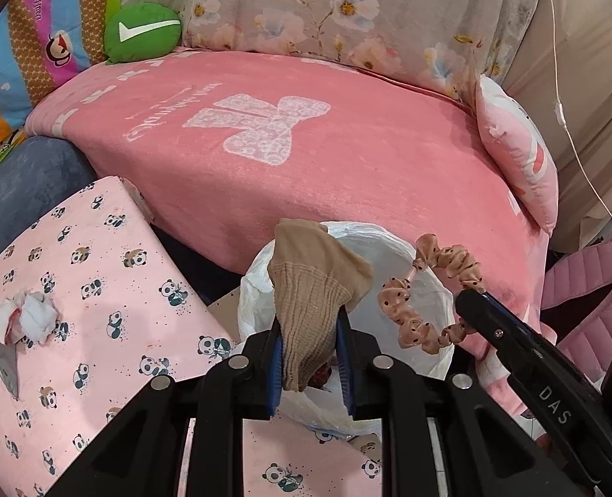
Of the two, the white bag located at column 260, row 282 and the surface at column 325, row 74, the farther is the surface at column 325, row 74.
Out of the pink panda-print cushion located at column 107, row 290 and the pink blanket located at column 306, row 171, closest to the camera is the pink panda-print cushion.
Judging by eye, the pink pillow located at column 519, row 159 is 41.3 centimetres from the camera.
From where the picture was taken, the surface at column 111, row 244 is about 28.4 centimetres away.
Looking through the camera, the tan ribbed sock located at column 313, row 303 is about 10.0 centimetres away.
Given the surface at column 340, row 186 and the surface at column 106, row 327, the farther one from the lens is the surface at column 340, row 186.
